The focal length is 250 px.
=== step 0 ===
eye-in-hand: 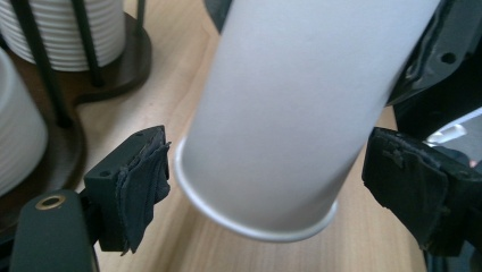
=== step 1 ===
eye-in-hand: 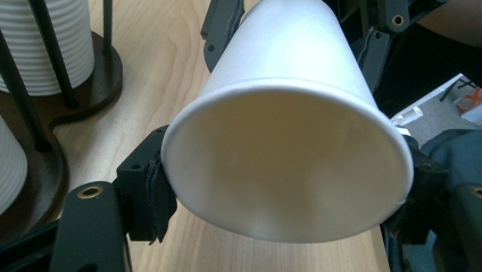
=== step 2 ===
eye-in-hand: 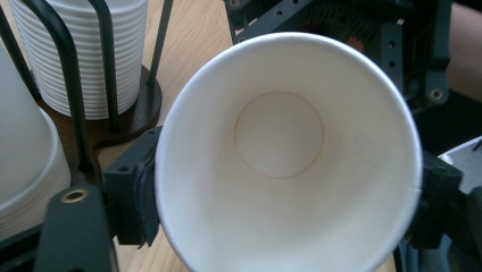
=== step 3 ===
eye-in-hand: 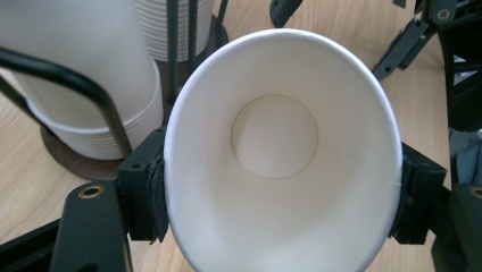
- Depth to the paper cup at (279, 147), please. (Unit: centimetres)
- 14.2 cm.
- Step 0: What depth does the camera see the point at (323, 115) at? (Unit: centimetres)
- 6.4 cm.
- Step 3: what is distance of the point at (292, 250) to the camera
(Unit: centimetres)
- 8.7 cm.
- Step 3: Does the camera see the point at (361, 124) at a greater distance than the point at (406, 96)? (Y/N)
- N.
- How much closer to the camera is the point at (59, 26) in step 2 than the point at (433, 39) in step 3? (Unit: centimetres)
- 27.3 cm.
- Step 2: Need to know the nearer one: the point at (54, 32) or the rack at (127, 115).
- The point at (54, 32).
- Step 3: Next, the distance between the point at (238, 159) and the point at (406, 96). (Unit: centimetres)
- 26.8 cm.
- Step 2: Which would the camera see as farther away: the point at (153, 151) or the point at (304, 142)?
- The point at (304, 142).
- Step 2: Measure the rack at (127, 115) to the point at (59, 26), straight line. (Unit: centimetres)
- 12.4 cm.
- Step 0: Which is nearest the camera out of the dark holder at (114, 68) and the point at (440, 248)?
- The point at (440, 248).
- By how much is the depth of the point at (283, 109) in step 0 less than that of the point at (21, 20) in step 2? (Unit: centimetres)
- 7.6 cm.
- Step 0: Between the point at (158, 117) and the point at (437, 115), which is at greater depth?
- The point at (437, 115).
